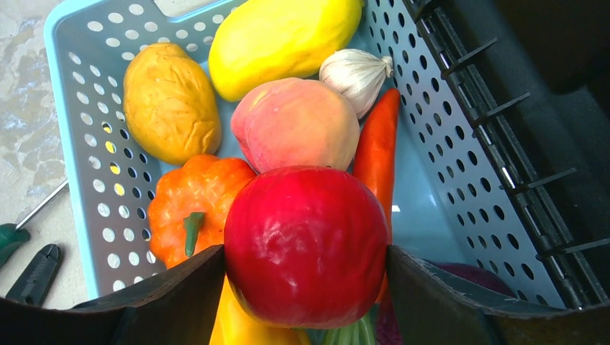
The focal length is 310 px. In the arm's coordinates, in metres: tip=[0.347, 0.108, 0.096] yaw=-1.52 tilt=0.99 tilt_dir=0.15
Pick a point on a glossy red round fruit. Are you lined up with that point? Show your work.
Glossy red round fruit: at (305, 241)
Spot straight below the gripper: (305, 253)
Gap right in the picture ≈ 0.005 m
Gap up in the picture ≈ 0.004 m
Picture right, in the arm's axes = (cos(yaw), sin(yaw)) = (cos(-1.52), sin(-1.52)) = (0.051, -0.999)
Picture up, in the arm's axes = (-sin(yaw), cos(yaw)) = (0.999, 0.051)
Move = gap right × picture right + gap up × picture up = 0.005 × (0.051, -0.999) + 0.004 × (0.999, 0.051) = (0.004, -0.005) m
New position = tip + move = (0.347, 0.108) + (0.004, -0.005) = (0.351, 0.103) m
Distance to move = √(0.004² + (-0.005)²) = 0.006 m
Lined up (within 0.02 m)? 0.006 < 0.02, so yes
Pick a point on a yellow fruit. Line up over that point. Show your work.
Yellow fruit: at (281, 39)
Spot straight below the gripper: (305, 253)
Gap right in the picture ≈ -0.019 m
Gap up in the picture ≈ 0.136 m
Picture right, in the arm's axes = (cos(yaw), sin(yaw)) = (cos(-1.52), sin(-1.52)) = (0.051, -0.999)
Picture up, in the arm's axes = (-sin(yaw), cos(yaw)) = (0.999, 0.051)
Move = gap right × picture right + gap up × picture up = -0.019 × (0.051, -0.999) + 0.136 × (0.999, 0.051) = (0.135, 0.026) m
New position = tip + move = (0.347, 0.108) + (0.135, 0.026) = (0.482, 0.134) m
Distance to move = √(0.135² + 0.026²) = 0.137 m
Lined up already (within 0.02 m)? 0.137 ≥ 0.02, so no
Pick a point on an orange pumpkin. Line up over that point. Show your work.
Orange pumpkin: at (190, 208)
Spot straight below the gripper: (305, 253)
Gap right in the picture ≈ -0.074 m
Gap up in the picture ≈ 0.027 m
Picture right, in the arm's axes = (cos(yaw), sin(yaw)) = (cos(-1.52), sin(-1.52)) = (0.051, -0.999)
Picture up, in the arm's axes = (-sin(yaw), cos(yaw)) = (0.999, 0.051)
Move = gap right × picture right + gap up × picture up = -0.074 × (0.051, -0.999) + 0.027 × (0.999, 0.051) = (0.023, 0.075) m
New position = tip + move = (0.347, 0.108) + (0.023, 0.075) = (0.370, 0.183) m
Distance to move = √(0.023² + 0.075²) = 0.078 m
Lined up already (within 0.02 m)? 0.078 ≥ 0.02, so no
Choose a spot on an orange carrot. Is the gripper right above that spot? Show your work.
Orange carrot: at (378, 151)
Spot straight below the gripper: (305, 253)
Gap right in the picture ≈ 0.040 m
Gap up in the picture ≈ 0.063 m
Picture right, in the arm's axes = (cos(yaw), sin(yaw)) = (cos(-1.52), sin(-1.52)) = (0.051, -0.999)
Picture up, in the arm's axes = (-sin(yaw), cos(yaw)) = (0.999, 0.051)
Move = gap right × picture right + gap up × picture up = 0.040 × (0.051, -0.999) + 0.063 × (0.999, 0.051) = (0.065, -0.037) m
New position = tip + move = (0.347, 0.108) + (0.065, -0.037) = (0.412, 0.071) m
Distance to move = √(0.065² + (-0.037)²) = 0.075 m
Lined up (within 0.02 m)? 0.075 ≥ 0.02, so no
